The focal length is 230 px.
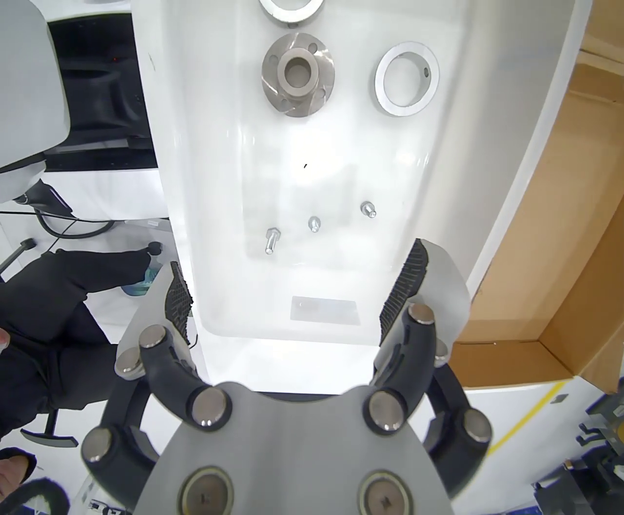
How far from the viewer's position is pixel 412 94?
0.597 ft

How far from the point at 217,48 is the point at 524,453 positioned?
12.674 feet

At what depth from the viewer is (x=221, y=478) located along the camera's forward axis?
1.82 inches

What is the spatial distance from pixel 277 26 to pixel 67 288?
0.841 m

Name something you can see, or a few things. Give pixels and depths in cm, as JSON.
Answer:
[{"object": "tray", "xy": [341, 161], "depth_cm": 21.1}]

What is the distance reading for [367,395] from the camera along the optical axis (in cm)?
6.0

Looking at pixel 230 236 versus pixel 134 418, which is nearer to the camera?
pixel 134 418

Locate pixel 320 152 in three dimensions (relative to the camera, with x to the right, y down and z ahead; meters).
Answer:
(0.018, -0.088, 0.208)

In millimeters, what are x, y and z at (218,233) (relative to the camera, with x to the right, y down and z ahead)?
(-87, -18, 252)

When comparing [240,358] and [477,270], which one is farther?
[240,358]

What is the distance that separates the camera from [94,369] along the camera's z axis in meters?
0.706

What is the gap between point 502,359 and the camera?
0.950 ft

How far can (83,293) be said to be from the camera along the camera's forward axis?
26.66 inches

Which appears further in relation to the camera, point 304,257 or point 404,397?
point 304,257

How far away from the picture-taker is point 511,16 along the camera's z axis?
14.5cm

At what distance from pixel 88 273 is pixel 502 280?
37.92 inches

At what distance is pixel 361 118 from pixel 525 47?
0.113m

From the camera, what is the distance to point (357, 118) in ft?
0.636
